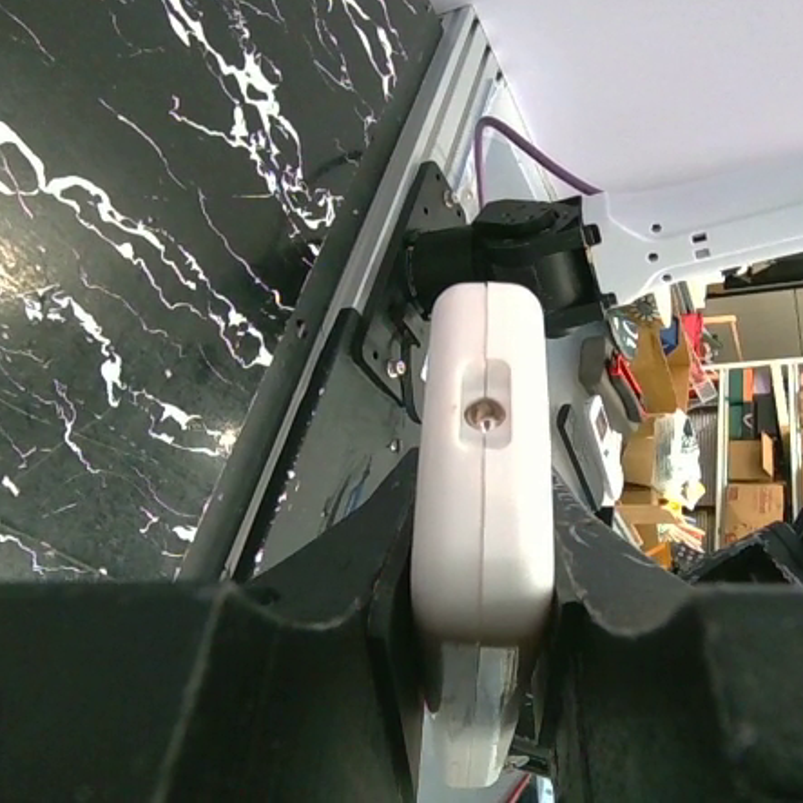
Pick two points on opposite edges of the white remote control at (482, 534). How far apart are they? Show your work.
Actual span ≈ 1.6 cm
Edge pixels: (414, 534), (551, 534)
Span in pixels = 551 - 414 = 137 px
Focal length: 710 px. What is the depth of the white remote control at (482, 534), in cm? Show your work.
Depth = focal length · actual span / span in pixels = 710 · 1.6 / 137 = 8.3 cm
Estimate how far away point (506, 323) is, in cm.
9.9
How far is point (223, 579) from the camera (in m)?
0.36
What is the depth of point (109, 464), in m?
0.31
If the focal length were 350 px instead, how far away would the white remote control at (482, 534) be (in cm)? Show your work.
Depth = focal length · actual span / span in pixels = 350 · 1.6 / 137 = 4.1 cm
